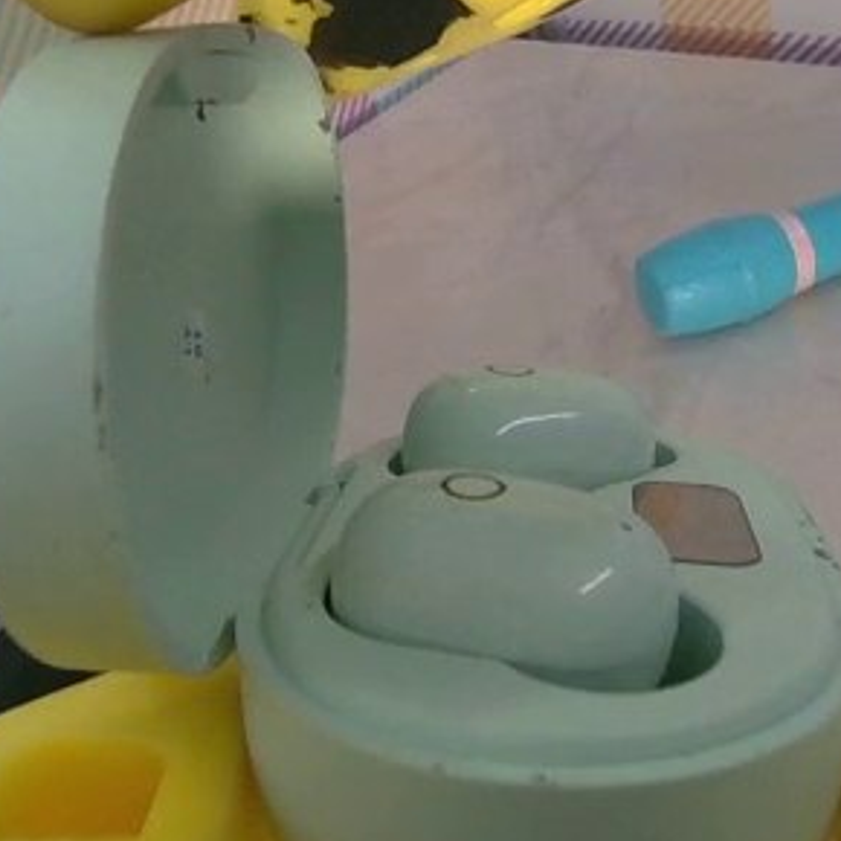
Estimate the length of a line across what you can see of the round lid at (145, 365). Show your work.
Real size ≈ 3.5 cm
Opposite edges: (145, 33), (145, 668)
Apparent size = 668 - 33 = 635 px
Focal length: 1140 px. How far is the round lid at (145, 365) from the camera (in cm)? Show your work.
Distance from the camera = focal length × real size / apparent size = 1140 × 3.5 / 635 = 6.3 cm
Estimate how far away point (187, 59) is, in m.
0.06
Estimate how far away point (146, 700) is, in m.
0.07
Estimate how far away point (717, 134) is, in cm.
65.6
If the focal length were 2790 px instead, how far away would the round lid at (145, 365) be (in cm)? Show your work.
Distance from the camera = focal length × real size / apparent size = 2790 × 3.5 / 635 = 15.4 cm
